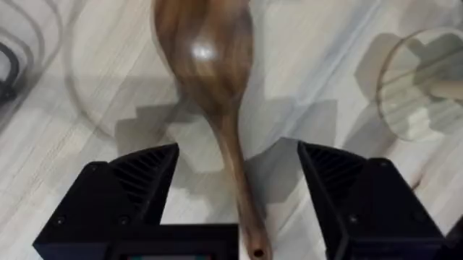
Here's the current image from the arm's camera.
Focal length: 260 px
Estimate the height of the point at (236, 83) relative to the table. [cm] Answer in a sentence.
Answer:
Its height is 2.6cm.
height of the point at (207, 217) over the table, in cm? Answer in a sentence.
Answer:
It's 0.0cm up.
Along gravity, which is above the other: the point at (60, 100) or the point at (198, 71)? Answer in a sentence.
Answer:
It's the point at (198, 71).
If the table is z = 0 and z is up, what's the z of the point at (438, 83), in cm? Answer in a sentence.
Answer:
It's 1.7cm up.
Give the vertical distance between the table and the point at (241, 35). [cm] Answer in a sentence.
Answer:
Its height is 2.9cm.
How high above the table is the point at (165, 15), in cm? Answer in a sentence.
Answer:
It's 2.5cm up.
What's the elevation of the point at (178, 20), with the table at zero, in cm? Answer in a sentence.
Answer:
It's 2.9cm up.
